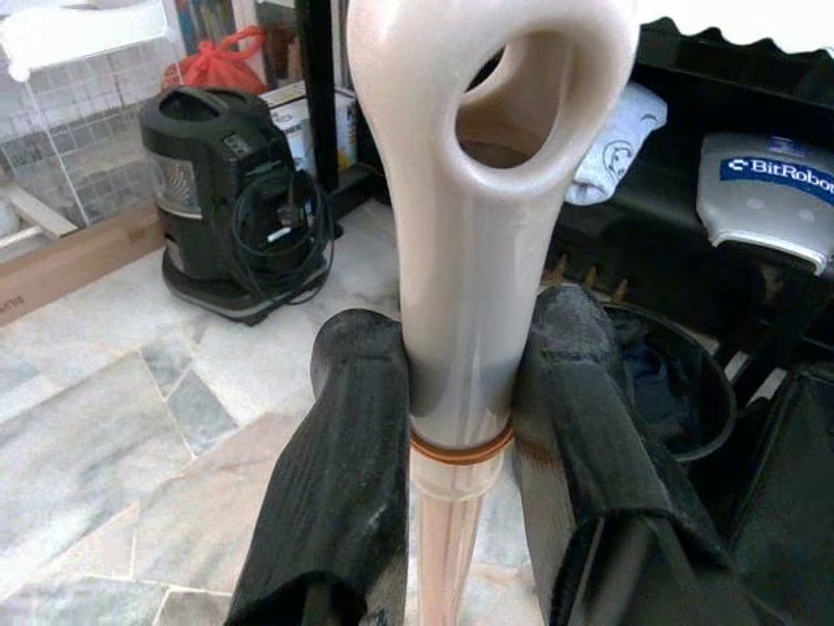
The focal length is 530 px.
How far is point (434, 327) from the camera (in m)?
0.080
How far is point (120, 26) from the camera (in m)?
1.115
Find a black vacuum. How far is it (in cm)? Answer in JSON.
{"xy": [230, 196], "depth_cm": 95.2}
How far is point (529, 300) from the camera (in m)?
0.080
